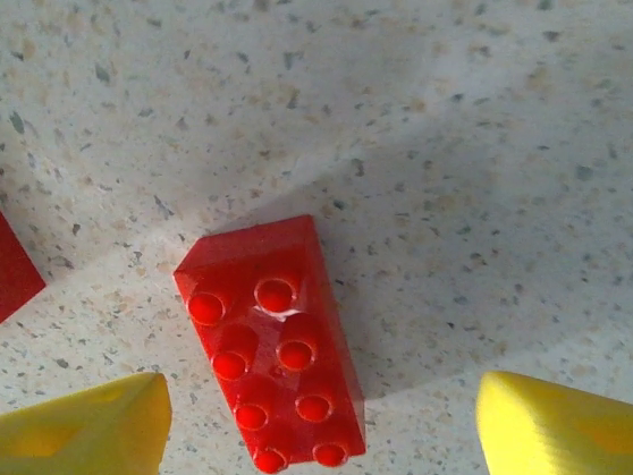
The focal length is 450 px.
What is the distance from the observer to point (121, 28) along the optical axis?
9.8 cm

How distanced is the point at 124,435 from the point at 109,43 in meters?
0.08

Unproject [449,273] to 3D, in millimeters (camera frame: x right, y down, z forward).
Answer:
(35, 10, 117)

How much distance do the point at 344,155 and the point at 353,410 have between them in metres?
0.06

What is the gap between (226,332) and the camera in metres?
0.10

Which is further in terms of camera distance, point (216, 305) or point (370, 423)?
point (370, 423)

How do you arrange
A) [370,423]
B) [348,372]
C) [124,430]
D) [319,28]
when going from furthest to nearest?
1. [370,423]
2. [348,372]
3. [319,28]
4. [124,430]

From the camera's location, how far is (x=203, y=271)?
100 millimetres

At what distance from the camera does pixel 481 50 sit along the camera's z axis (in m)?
0.10

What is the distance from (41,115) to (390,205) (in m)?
0.09

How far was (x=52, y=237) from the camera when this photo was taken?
0.395 ft

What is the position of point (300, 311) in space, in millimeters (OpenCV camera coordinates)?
(-4, 17, 103)

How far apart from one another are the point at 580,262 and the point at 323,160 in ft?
0.23

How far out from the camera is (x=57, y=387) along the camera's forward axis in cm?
14.2

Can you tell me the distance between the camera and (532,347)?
0.12 meters

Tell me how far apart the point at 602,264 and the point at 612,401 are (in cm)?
4.9

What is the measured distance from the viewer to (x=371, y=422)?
139 mm

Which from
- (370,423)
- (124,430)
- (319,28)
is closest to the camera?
(124,430)

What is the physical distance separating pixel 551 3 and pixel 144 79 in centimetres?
9.0

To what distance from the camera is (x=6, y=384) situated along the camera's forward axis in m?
0.14

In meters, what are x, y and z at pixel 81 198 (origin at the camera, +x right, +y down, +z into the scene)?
(-0.062, -0.010, 0.115)

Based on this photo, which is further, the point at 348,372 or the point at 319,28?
the point at 348,372

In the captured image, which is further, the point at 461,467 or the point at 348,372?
the point at 461,467
